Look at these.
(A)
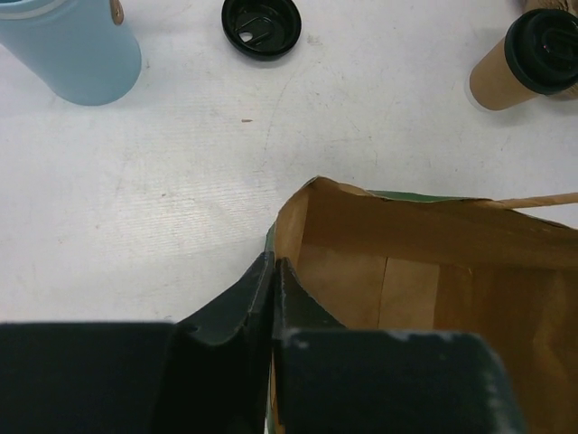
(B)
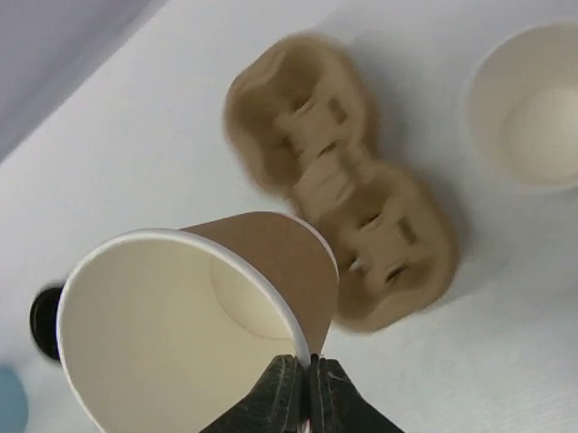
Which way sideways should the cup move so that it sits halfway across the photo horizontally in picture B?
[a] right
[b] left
b
